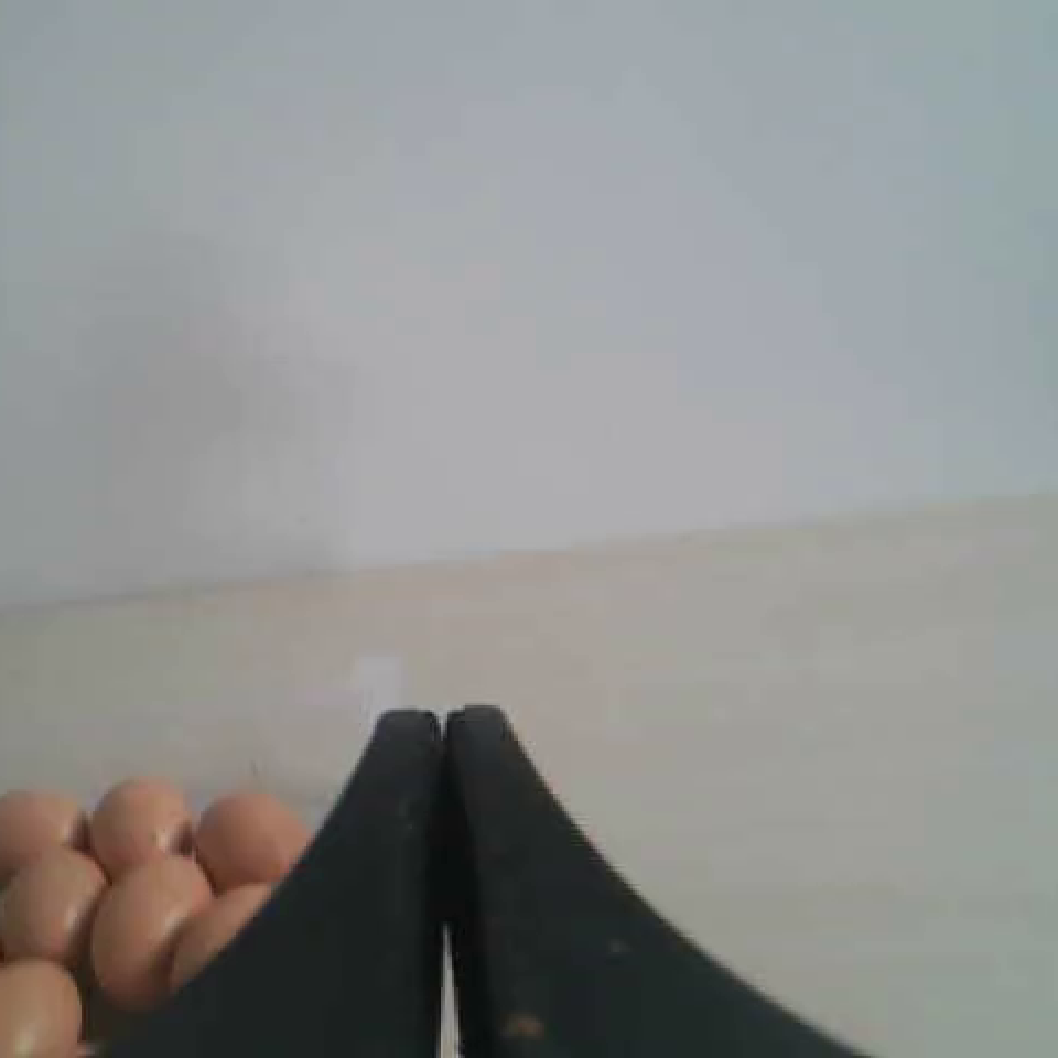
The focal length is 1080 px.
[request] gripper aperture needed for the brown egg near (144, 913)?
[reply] Best guess: 32 millimeters.
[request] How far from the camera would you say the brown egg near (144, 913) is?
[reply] Roughly 397 millimeters from the viewpoint.
